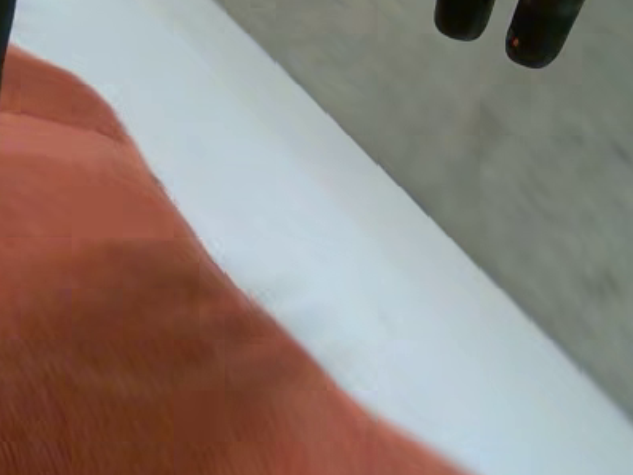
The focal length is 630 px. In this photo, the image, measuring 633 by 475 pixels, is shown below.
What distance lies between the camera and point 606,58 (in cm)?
57.7

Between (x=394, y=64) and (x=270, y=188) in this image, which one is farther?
(x=394, y=64)

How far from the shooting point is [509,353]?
52.7 cm

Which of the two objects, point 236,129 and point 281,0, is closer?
point 236,129

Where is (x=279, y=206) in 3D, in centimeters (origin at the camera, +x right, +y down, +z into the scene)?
(-2.7, -2.3, 45.7)

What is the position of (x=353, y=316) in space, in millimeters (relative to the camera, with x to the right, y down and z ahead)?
(23, 50, 405)

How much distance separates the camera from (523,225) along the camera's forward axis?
0.627 meters

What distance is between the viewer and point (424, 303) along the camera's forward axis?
491mm

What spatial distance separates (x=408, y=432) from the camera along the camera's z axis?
35.8 centimetres

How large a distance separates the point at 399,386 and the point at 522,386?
0.159m

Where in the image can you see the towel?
[85,450]

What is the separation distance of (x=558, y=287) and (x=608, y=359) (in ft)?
0.251

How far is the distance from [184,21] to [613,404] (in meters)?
0.559

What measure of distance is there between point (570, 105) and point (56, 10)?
46.2 centimetres

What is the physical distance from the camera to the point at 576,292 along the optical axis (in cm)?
61.0

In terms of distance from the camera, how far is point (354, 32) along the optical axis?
0.691 metres

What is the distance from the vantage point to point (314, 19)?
0.712 metres

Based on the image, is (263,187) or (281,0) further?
(281,0)
